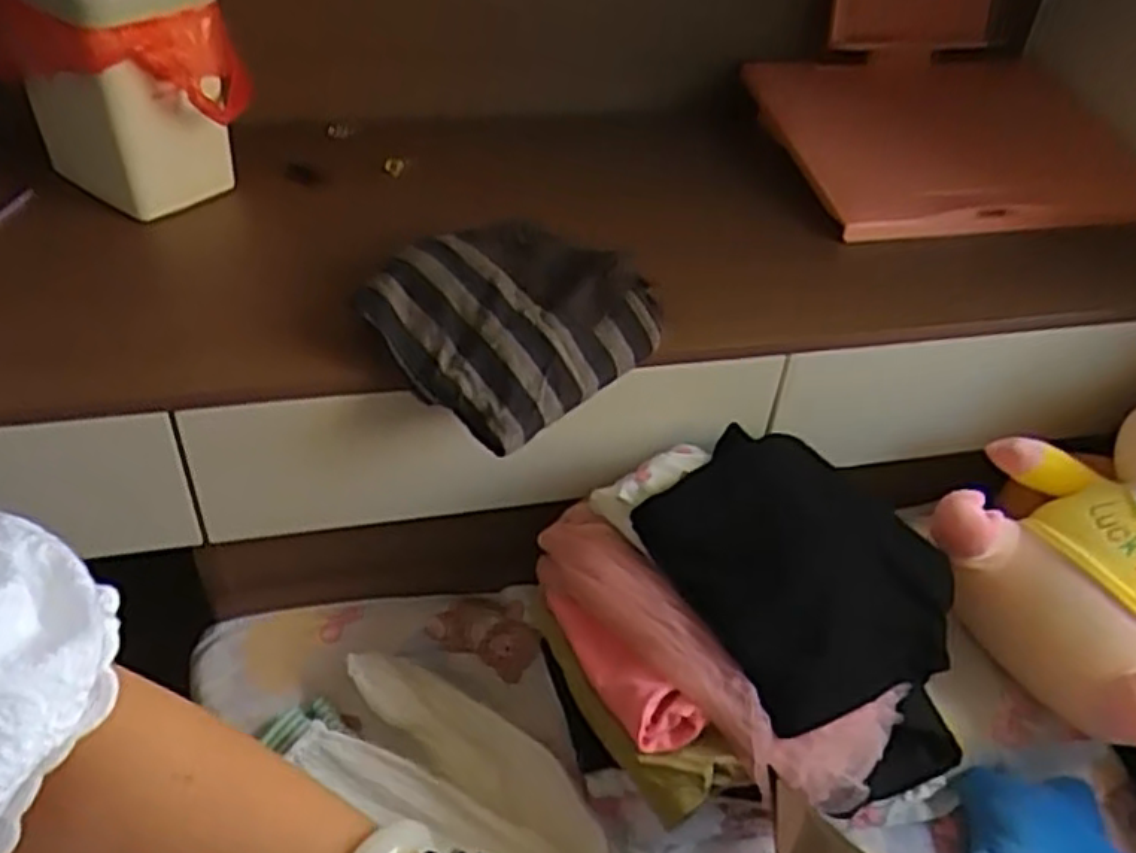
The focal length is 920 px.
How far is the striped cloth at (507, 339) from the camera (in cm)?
88.1
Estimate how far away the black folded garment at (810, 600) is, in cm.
85.9
